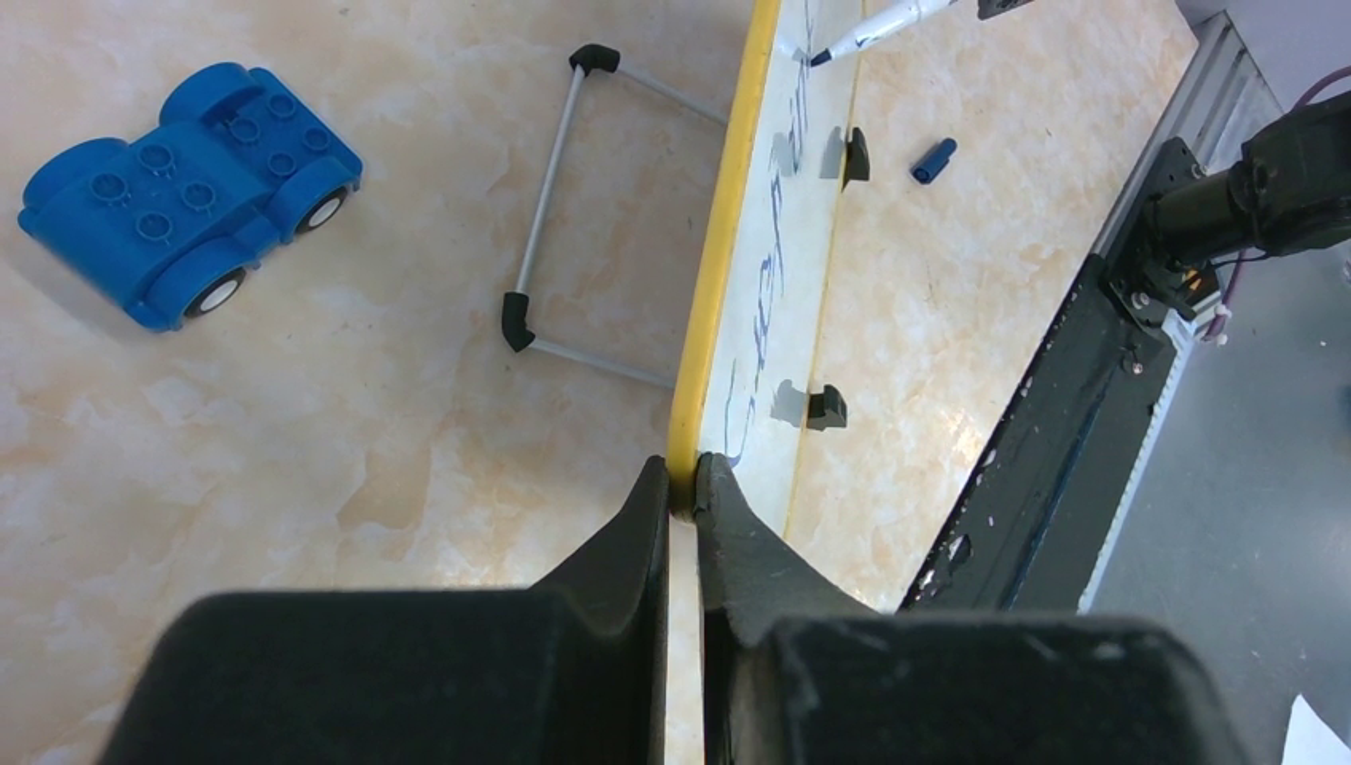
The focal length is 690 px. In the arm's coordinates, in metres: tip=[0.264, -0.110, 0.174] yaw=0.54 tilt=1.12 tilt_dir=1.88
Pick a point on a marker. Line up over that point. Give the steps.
Marker: at (865, 35)
Spot straight below the gripper: (522, 497)
Offset right in the picture ≈ 0.068 m
Offset up in the picture ≈ 0.140 m
Picture right, in the arm's axes = (cos(yaw), sin(yaw)) = (cos(0.54), sin(0.54)) = (0.858, 0.514)
Picture up, in the arm's axes = (-sin(yaw), cos(yaw)) = (-0.514, 0.858)
Move = offset right × picture right + offset up × picture up = 0.068 × (0.858, 0.514) + 0.140 × (-0.514, 0.858) = (-0.014, 0.155) m
Target = tip + move = (0.264, -0.110) + (-0.014, 0.155) = (0.250, 0.045) m
Distance to move = √((-0.014)² + 0.155²) = 0.156 m
Lined up before moving (within 0.02 m)? 0.156 ≥ 0.02, so no
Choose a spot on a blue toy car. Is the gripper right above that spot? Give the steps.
Blue toy car: at (161, 214)
Spot straight below the gripper: (522, 497)
Offset right in the picture ≈ -0.129 m
Offset up in the picture ≈ 0.084 m
Picture right, in the arm's axes = (cos(yaw), sin(yaw)) = (cos(0.54), sin(0.54)) = (0.858, 0.514)
Picture up, in the arm's axes = (-sin(yaw), cos(yaw)) = (-0.514, 0.858)
Move = offset right × picture right + offset up × picture up = -0.129 × (0.858, 0.514) + 0.084 × (-0.514, 0.858) = (-0.154, 0.006) m
Target = tip + move = (0.264, -0.110) + (-0.154, 0.006) = (0.110, -0.104) m
Distance to move = √((-0.154)² + 0.006²) = 0.154 m
Lined up (within 0.02 m)? 0.154 ≥ 0.02, so no
